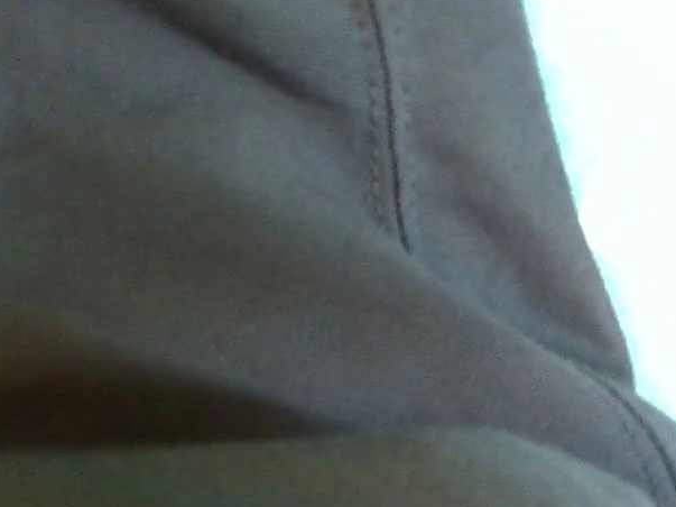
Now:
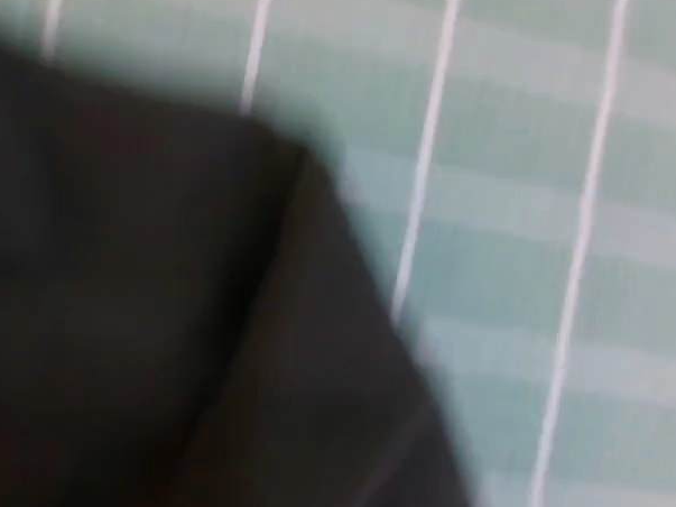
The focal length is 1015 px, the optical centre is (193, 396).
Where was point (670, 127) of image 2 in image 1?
out of view
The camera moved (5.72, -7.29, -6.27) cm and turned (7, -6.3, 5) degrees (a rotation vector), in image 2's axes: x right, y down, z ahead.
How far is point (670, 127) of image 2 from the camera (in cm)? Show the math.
In image 1: out of view, so can't triangulate
Depth ≈ 26.3 cm
